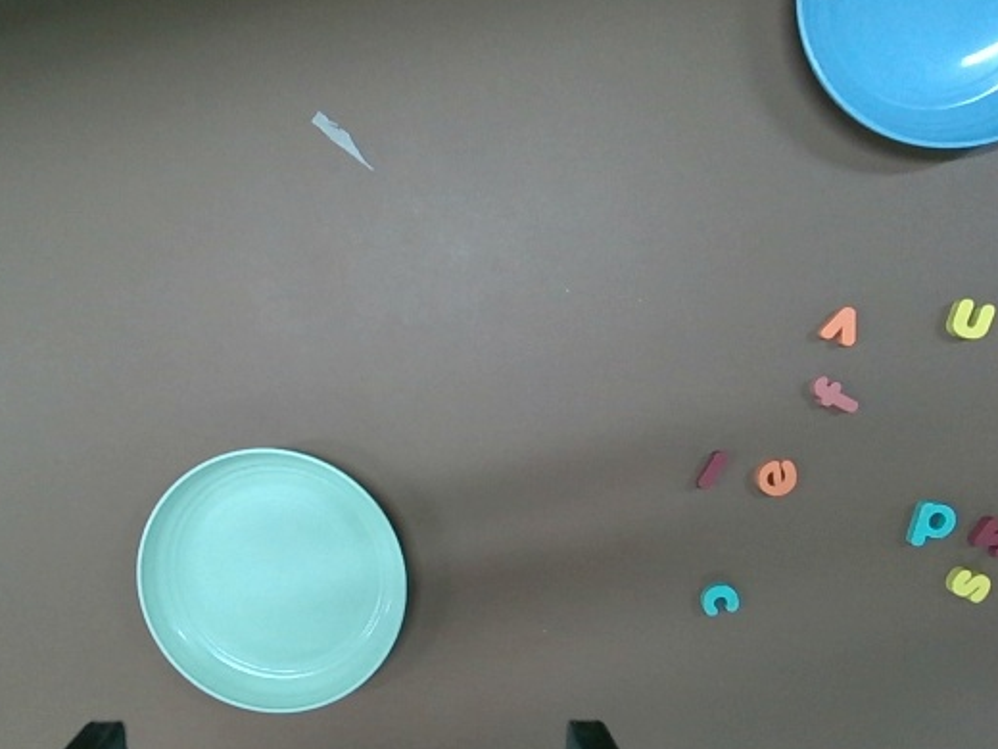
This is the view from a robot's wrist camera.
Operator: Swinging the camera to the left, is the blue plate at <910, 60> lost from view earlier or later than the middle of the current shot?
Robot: earlier
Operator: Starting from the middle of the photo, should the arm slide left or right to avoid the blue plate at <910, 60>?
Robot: left
